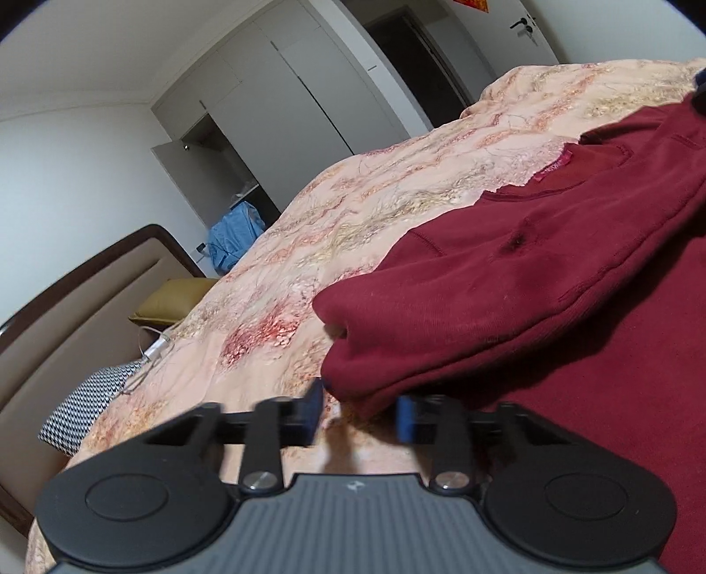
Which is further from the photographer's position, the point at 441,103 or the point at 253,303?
the point at 441,103

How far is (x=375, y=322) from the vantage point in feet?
0.521

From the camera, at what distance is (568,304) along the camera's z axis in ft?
0.398

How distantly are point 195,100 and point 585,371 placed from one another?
336.0 cm

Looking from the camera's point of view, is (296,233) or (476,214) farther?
(296,233)

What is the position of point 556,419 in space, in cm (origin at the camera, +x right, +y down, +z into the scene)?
(7.2, 4.1, 9.8)

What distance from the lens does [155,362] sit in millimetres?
531

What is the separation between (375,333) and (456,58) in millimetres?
4292

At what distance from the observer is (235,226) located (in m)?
2.391

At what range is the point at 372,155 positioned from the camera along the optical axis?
1.369 metres

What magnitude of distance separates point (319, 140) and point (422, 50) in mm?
2344

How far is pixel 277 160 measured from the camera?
261.1cm

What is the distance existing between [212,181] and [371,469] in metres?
3.313

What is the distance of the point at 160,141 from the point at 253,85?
99.4cm

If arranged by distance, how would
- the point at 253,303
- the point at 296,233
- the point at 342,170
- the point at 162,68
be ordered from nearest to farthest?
the point at 253,303 → the point at 296,233 → the point at 342,170 → the point at 162,68

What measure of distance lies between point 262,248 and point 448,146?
0.633 m

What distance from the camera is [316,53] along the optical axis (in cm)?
212.8

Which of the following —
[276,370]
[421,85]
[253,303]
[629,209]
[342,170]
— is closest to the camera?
[629,209]

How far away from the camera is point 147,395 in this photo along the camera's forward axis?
0.422m

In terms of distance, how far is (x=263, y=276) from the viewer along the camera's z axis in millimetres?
636

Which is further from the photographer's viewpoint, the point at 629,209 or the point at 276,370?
the point at 276,370

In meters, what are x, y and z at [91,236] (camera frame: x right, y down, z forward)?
(-1.589, -0.419, 1.450)

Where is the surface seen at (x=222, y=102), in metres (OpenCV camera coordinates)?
(-1.209, -1.834, 2.354)
